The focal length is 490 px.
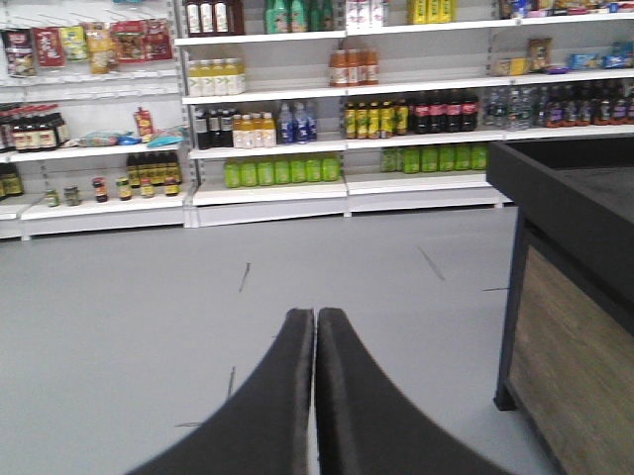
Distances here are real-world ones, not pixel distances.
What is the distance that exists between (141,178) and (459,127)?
1.882m

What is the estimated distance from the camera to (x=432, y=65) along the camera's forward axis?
9.549 ft

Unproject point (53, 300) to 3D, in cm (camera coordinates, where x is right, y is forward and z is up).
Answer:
(-109.4, 208.3, -33.2)

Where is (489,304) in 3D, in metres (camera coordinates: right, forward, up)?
(0.667, 1.874, -0.316)

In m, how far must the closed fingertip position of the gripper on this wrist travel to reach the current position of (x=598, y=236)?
0.788

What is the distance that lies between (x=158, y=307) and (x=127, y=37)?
1.585m

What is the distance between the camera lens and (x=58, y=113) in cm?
280.7

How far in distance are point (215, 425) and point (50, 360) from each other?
198.9 centimetres

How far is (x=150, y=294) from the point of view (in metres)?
2.183

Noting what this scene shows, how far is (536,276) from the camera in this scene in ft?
3.669

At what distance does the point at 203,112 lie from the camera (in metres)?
2.766

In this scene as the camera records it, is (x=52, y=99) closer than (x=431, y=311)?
No

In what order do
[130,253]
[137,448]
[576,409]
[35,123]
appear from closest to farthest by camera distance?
[576,409]
[137,448]
[130,253]
[35,123]

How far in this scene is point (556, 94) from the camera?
9.194 feet

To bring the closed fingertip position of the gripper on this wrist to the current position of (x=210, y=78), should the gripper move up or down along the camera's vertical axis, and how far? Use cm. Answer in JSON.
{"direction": "up", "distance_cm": 78.5}

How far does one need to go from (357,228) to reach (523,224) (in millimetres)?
1525

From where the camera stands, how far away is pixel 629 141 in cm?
115.8

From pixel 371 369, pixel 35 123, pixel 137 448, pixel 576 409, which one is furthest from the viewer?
pixel 35 123

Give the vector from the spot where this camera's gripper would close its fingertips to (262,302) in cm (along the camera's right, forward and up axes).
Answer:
(-22.0, 193.6, -31.0)

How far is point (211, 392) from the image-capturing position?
1566 mm

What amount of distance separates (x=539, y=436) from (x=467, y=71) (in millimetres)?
2304

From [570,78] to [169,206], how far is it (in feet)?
7.463

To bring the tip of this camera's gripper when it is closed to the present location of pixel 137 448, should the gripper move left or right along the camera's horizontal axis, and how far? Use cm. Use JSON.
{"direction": "left", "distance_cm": 48.9}

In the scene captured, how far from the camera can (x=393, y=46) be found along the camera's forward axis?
9.354ft

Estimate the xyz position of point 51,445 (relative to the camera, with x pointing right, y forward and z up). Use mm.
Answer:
(-739, 1392, -632)

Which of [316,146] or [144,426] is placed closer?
[144,426]

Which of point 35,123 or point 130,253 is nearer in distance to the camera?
point 130,253
